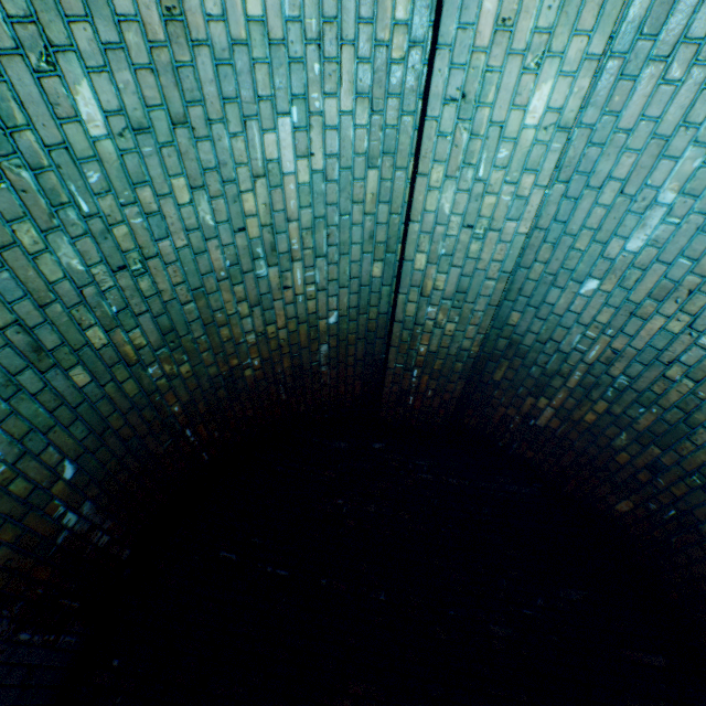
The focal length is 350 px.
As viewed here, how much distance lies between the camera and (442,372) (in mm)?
3523

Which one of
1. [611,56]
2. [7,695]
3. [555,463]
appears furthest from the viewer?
[555,463]

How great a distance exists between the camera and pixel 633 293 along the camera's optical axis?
7.87 feet

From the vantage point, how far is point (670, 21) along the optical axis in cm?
165

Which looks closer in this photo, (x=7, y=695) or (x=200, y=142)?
(x=200, y=142)

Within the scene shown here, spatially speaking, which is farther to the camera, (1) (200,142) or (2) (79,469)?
(2) (79,469)

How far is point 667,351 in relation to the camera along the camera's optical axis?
2.42 m

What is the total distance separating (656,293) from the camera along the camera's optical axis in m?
2.31

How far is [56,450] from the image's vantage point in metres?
2.04

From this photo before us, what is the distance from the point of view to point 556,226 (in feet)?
7.92

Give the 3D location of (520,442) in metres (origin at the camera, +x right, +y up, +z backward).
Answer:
(1.83, -0.98, -3.86)

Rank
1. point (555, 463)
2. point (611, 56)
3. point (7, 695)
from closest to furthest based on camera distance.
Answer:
point (611, 56), point (7, 695), point (555, 463)

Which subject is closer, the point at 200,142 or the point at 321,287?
the point at 200,142

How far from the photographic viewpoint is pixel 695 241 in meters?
2.05

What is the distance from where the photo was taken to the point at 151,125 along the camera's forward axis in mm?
1722

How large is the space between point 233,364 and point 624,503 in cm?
364

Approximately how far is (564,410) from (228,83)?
3.53 metres

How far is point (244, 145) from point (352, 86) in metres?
0.69

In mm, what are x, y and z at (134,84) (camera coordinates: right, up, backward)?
(-991, 1216, -1598)

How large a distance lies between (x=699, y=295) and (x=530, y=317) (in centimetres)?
101

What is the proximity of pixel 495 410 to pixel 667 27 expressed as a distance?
9.98ft

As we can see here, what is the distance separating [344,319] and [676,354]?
2.44 metres

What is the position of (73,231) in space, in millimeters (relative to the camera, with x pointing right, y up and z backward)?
(-1356, 591, -1712)
